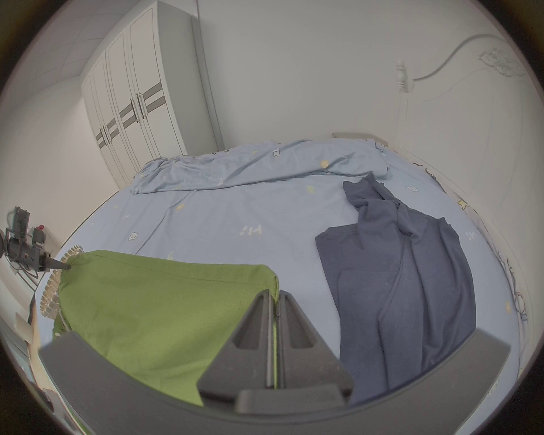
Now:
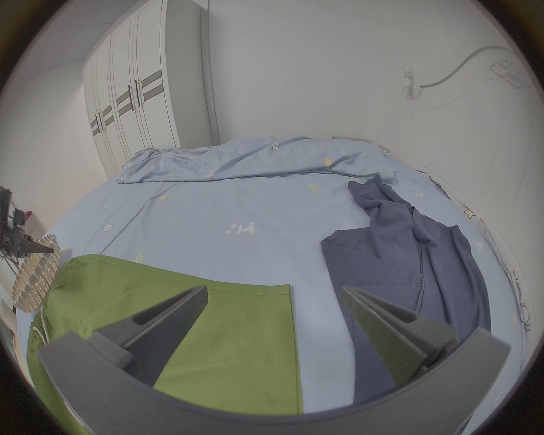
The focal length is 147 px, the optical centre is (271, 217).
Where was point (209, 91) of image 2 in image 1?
[209, 97]
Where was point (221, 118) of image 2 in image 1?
[223, 122]
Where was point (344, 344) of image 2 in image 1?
[331, 314]
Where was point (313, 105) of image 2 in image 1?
[311, 104]
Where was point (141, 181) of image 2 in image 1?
[156, 191]
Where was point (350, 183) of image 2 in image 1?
[344, 183]
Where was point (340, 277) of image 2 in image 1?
[330, 264]
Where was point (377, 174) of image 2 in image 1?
[371, 172]
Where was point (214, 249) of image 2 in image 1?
[231, 247]
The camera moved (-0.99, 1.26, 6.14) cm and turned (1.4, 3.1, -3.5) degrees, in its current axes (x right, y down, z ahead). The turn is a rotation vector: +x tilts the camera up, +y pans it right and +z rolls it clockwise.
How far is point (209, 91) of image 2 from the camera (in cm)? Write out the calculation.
Match in image 1: (209, 97)
Lens distortion: too large to triangulate
Estimated depth: about 106.0 cm
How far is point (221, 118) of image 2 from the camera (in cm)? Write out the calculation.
Match in image 1: (223, 122)
Lens distortion: too large to triangulate
Estimated depth: about 123.2 cm
